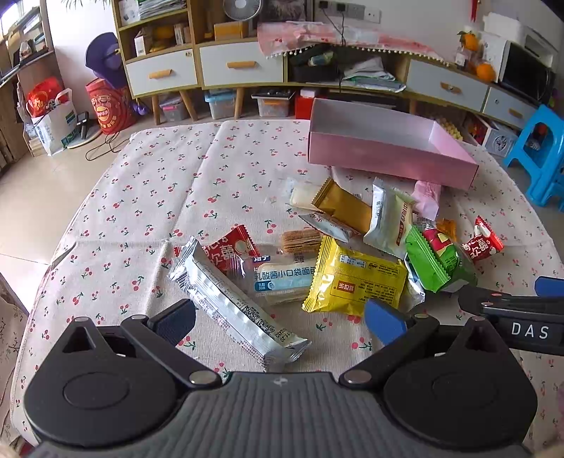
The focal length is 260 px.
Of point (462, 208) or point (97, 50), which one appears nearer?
point (462, 208)

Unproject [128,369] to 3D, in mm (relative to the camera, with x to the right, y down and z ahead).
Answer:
(-41, 35, 55)

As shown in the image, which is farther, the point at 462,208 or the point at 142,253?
the point at 462,208

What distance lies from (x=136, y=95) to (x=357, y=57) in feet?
3.556

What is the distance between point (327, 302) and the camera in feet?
0.676

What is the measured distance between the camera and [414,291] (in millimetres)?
210

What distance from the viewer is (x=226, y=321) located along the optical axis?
196 millimetres

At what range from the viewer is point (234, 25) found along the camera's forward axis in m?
0.802

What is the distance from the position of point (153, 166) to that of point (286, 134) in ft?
0.755

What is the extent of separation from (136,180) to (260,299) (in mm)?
289

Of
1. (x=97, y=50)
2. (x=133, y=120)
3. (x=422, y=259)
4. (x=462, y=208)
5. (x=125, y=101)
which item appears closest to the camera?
(x=422, y=259)

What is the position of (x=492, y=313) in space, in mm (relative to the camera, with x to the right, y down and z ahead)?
(117, 40, 105)

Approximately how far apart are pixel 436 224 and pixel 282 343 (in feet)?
0.778

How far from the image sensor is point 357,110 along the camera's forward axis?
438 millimetres

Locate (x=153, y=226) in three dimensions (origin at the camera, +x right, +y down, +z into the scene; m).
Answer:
(-0.157, -0.016, 0.300)

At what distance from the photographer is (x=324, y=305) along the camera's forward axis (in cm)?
20.7

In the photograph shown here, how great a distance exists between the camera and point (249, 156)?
386 mm

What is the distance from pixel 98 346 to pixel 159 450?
45mm

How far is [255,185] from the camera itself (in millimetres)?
341

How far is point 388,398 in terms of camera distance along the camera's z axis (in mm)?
49

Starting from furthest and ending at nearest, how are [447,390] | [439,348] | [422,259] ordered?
[422,259] → [439,348] → [447,390]

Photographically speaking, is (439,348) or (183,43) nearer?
(439,348)

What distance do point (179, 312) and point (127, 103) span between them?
1.504 m
